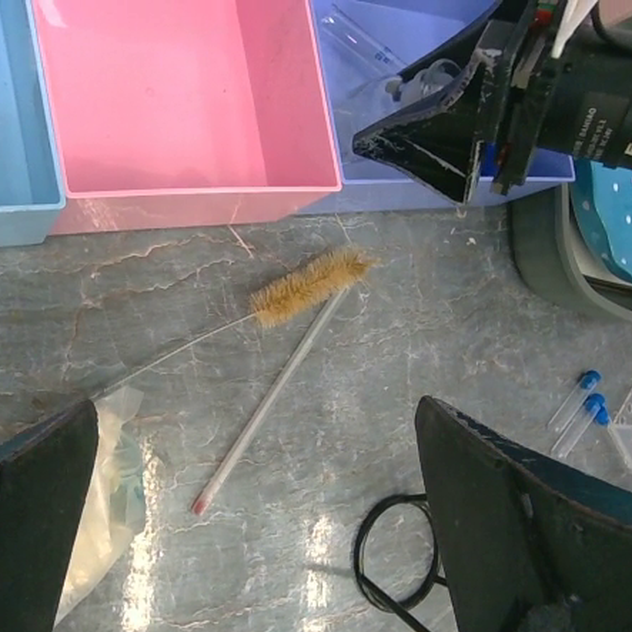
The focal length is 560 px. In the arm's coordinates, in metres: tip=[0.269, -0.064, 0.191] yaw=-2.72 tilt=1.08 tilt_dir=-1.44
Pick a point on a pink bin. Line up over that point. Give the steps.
Pink bin: pixel (189, 103)
Where the gripper would land: (101, 416)
Error right in the image: about 0.043 m
Error up in the image: about 0.190 m
Image right, in the arm's axes = (cos(yaw), sin(yaw)) = (cos(-2.72), sin(-2.72)) = (-0.912, -0.409)
Image up, in the arm's axes = (-sin(yaw), cos(yaw)) = (0.409, -0.912)
Move = error right * image right + error up * image up = 0.043 * (-0.912, -0.409) + 0.190 * (0.409, -0.912) = (0.038, -0.191) m
Goal = tip + move = (0.269, -0.064) + (0.038, -0.191) = (0.307, -0.255) m
Length of the move = sqrt(0.038^2 + (-0.191)^2) = 0.195 m
Lined up to begin with (within 0.02 m)? 0.195 >= 0.02, so no
